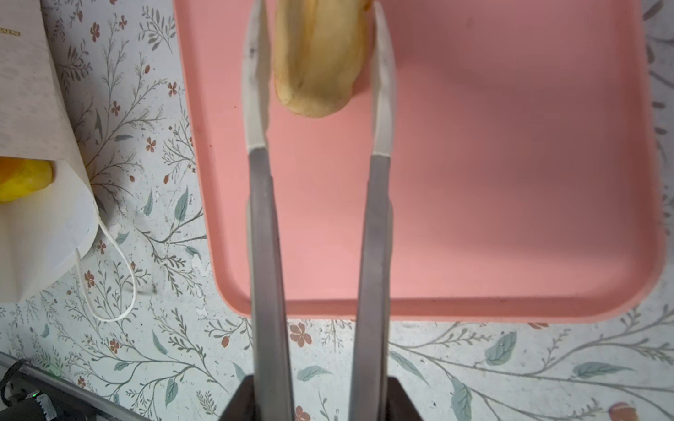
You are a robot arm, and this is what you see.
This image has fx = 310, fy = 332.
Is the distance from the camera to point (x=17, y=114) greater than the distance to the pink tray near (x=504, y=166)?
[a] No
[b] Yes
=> b
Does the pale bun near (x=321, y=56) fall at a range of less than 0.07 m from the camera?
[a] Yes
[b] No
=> b
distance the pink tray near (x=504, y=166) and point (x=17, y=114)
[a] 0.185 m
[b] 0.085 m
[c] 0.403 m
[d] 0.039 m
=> c
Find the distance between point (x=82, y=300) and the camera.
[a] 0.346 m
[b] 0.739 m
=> a
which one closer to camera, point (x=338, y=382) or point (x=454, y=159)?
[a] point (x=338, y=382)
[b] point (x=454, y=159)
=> b
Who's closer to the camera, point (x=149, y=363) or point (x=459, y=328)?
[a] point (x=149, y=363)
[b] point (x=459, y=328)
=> b
